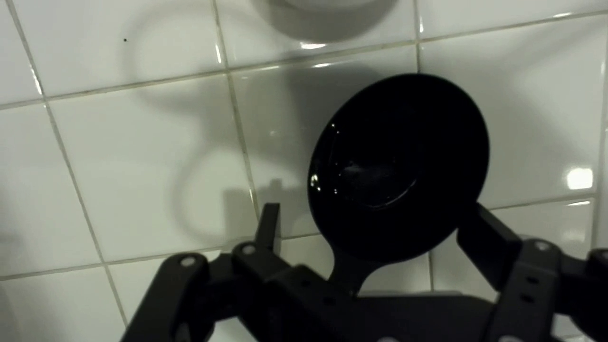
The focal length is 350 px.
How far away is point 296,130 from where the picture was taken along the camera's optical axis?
22.0 cm

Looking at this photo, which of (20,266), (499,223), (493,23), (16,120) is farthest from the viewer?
(20,266)

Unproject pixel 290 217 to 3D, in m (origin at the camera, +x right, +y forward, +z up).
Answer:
(-0.011, 0.235, -0.030)

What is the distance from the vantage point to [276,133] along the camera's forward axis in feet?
0.72

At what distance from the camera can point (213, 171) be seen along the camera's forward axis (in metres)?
0.23

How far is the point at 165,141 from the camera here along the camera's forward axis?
0.22 metres

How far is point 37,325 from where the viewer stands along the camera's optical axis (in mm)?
264

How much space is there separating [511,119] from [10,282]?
14.34 inches

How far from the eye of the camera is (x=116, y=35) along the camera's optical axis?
0.689 feet

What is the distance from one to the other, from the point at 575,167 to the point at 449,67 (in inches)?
4.14

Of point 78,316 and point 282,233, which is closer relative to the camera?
point 282,233

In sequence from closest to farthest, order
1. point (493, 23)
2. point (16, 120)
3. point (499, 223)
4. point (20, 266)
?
point (499, 223) < point (493, 23) < point (16, 120) < point (20, 266)

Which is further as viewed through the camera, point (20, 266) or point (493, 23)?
point (20, 266)

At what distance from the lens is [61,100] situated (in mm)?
220

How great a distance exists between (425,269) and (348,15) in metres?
0.17

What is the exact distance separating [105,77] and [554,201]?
0.30 m

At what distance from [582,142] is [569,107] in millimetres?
25

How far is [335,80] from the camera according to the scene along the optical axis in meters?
0.21

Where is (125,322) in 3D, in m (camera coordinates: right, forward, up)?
(-0.136, 0.261, -0.111)

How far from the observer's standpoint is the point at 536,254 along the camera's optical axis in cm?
11.2

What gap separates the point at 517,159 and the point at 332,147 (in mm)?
119

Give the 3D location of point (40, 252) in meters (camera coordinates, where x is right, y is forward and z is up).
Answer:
(-0.189, 0.248, -0.056)

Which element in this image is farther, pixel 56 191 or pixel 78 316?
pixel 78 316
